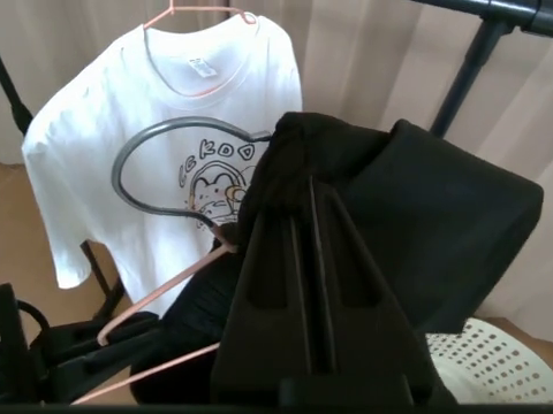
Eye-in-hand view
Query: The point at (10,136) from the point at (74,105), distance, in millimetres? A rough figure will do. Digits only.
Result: 1296
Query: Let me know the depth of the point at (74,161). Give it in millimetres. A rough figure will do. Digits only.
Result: 488
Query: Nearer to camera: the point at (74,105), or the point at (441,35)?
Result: point at (74,105)
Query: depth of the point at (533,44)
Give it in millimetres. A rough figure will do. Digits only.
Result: 682
